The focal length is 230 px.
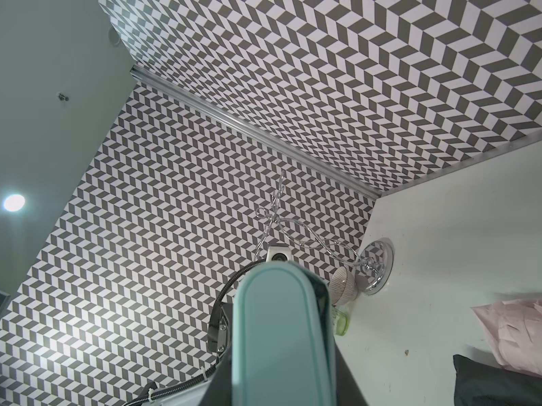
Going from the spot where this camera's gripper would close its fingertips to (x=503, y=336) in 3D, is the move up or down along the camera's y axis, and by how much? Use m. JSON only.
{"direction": "down", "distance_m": 0.094}

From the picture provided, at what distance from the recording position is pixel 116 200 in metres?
0.694

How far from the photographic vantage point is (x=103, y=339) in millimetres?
636

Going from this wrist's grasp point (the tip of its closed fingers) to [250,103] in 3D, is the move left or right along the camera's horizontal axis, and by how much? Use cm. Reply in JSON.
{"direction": "left", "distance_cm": 5.6}

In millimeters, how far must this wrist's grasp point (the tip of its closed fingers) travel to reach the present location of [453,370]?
390

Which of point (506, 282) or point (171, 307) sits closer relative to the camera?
point (506, 282)

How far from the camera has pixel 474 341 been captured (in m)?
0.315

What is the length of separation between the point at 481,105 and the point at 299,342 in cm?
49.1

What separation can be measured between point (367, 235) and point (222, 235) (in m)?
0.455

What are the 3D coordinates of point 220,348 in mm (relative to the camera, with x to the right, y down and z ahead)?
(-72, 195, 316)

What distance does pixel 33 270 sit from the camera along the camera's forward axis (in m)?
0.641

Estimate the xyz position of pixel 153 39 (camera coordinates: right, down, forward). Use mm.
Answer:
(-309, -401, 607)

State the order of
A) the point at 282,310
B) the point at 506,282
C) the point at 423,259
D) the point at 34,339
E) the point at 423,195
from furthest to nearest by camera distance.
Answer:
the point at 34,339 → the point at 423,195 → the point at 423,259 → the point at 506,282 → the point at 282,310

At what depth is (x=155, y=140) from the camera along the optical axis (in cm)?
73.8

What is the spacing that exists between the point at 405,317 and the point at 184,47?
2.509ft

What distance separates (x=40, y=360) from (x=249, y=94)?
2.945 feet

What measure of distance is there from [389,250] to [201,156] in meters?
0.608

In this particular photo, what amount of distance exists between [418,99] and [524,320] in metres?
0.340

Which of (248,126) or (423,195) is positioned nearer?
(423,195)

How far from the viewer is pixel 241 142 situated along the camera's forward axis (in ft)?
2.535

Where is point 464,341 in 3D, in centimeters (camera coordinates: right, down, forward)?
(28.0, 18.9, 32.6)

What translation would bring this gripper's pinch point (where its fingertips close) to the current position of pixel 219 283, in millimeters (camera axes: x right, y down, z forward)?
(-159, 182, 603)

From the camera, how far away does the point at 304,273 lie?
0.270 feet

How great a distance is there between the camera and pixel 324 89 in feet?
1.614

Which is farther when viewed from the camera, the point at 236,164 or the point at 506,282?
the point at 236,164

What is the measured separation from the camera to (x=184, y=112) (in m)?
0.765

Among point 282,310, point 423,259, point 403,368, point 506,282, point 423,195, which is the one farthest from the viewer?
point 423,195
